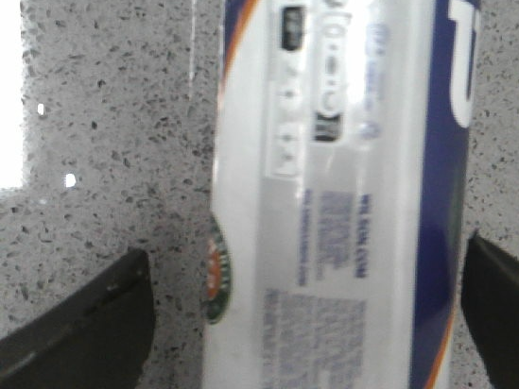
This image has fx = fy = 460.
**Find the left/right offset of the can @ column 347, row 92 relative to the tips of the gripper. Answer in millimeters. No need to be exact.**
right 5

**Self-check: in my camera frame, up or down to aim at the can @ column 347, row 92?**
up

